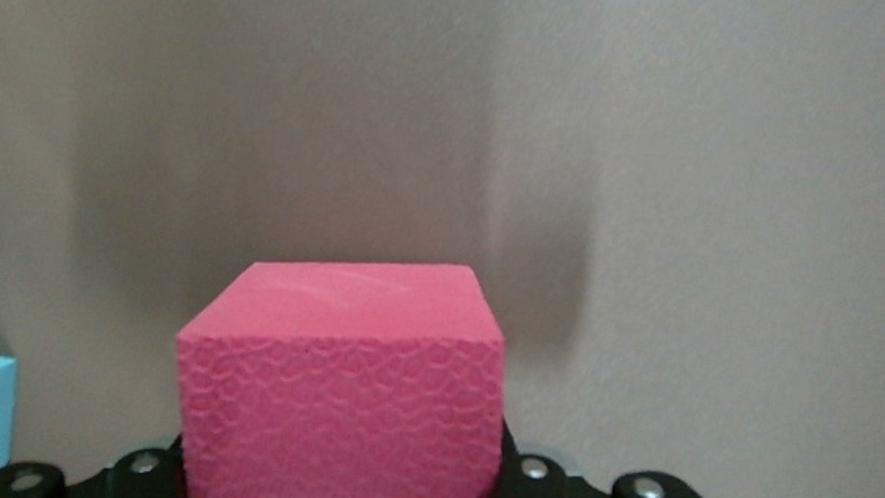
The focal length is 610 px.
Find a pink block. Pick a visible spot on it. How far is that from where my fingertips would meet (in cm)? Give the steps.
Where the fingertips would meet: pixel (355, 429), depth: about 16.4 cm
Pink block: pixel (342, 385), depth: about 10.1 cm
Forward = object depth - fingertip depth = 10.1 - 16.4 = -6.3 cm
Right of the fingertips: about 0.2 cm
Down from the fingertips: about -3.1 cm
Total distance = sqrt(forward^2 + right^2 + down^2) = sqrt((-6.3)^2 + 0.2^2 + (-3.1)^2) = 7.0 cm
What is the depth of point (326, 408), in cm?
10.1
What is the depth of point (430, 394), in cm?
10.2
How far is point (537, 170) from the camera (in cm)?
16.3
